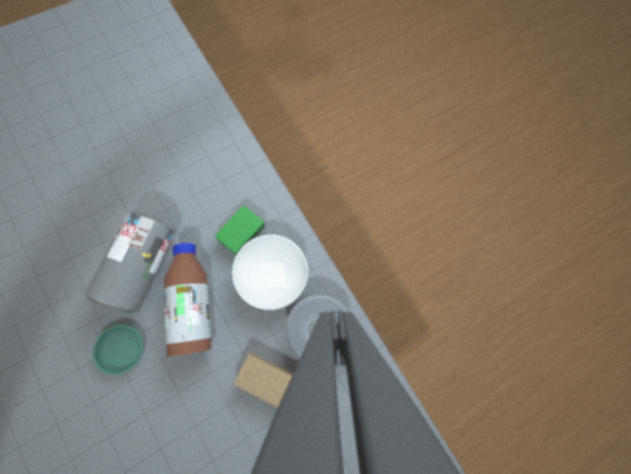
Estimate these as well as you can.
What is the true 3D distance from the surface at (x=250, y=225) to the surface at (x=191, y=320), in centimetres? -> 14.9
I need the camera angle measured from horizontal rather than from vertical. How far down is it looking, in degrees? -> 75
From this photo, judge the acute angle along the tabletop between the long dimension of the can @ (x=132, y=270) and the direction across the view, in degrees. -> 71
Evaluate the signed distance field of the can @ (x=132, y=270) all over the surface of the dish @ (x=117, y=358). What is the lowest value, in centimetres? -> 1.8
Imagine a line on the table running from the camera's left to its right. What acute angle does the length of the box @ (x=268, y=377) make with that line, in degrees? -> 26
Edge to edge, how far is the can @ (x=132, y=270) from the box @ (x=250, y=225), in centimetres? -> 5.3
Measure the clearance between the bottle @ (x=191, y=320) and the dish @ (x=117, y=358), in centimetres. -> 3.8
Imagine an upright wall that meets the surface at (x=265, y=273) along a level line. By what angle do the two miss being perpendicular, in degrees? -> 0
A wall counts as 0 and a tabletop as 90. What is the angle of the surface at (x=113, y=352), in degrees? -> 90
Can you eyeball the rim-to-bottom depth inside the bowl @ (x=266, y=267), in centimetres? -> 3.7
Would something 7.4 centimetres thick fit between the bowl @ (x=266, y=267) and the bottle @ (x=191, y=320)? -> no
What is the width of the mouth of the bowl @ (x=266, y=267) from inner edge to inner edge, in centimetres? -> 9.8
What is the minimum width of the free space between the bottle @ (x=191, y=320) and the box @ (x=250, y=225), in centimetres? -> 2.8
